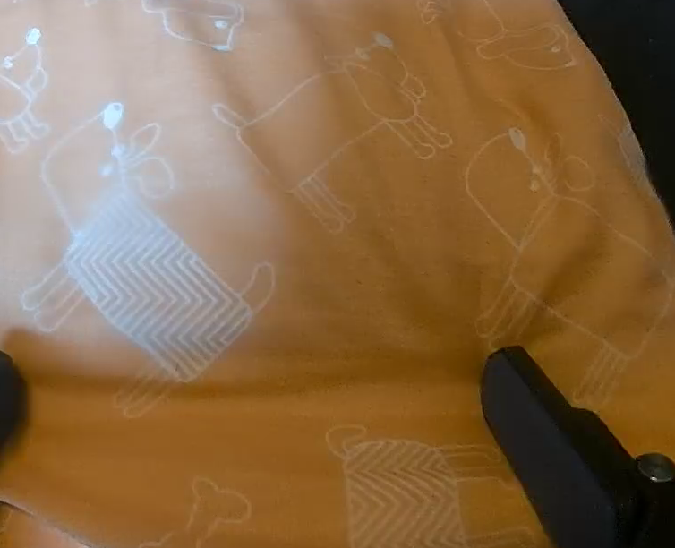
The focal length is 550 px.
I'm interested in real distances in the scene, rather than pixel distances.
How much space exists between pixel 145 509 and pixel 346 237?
2.51 inches

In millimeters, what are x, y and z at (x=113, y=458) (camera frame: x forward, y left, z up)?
(89, 38, -34)

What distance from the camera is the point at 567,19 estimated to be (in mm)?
150

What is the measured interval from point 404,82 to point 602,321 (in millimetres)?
74

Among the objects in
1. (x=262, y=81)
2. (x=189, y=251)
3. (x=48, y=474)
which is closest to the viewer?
(x=48, y=474)

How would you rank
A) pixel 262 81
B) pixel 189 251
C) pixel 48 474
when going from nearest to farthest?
1. pixel 48 474
2. pixel 189 251
3. pixel 262 81

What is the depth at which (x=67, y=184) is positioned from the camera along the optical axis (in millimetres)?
112

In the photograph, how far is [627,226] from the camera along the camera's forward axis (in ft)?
0.38

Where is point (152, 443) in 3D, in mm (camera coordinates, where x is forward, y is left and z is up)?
(91, 32, -31)

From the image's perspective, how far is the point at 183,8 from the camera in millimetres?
139

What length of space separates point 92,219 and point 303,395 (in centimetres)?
5.8

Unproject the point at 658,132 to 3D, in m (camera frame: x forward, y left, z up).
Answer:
(0.121, -0.084, 0.032)

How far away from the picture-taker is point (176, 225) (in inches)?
4.28

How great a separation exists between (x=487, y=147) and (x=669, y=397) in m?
0.07

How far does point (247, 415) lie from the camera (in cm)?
9.5

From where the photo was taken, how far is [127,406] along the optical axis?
9.4cm

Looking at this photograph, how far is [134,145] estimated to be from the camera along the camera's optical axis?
0.12 metres

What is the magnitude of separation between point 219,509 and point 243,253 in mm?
49

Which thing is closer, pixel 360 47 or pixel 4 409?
pixel 4 409

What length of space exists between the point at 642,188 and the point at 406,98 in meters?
0.06

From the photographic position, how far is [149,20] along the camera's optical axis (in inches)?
5.33

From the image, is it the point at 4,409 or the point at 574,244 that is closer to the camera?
the point at 4,409
